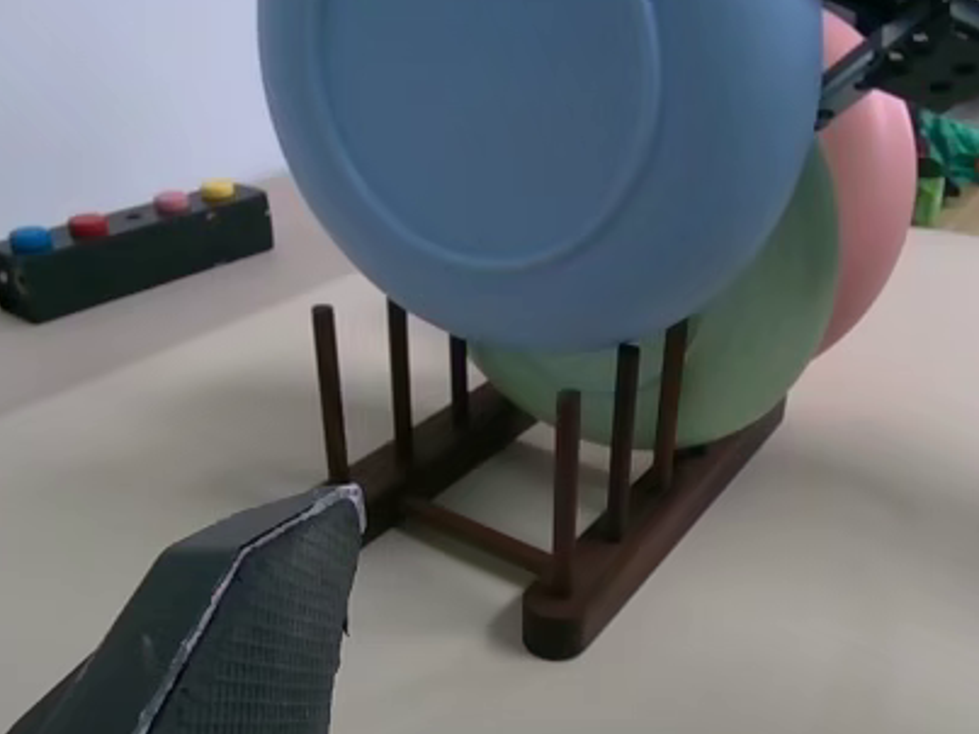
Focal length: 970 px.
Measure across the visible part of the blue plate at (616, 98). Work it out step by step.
Actual span ≈ 14.7 cm
Endpoints: (268, 98), (815, 98)
Span in pixels = 815 - 268 = 547 px
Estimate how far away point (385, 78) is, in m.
0.245
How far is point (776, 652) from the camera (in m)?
0.315
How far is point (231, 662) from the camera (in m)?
0.071
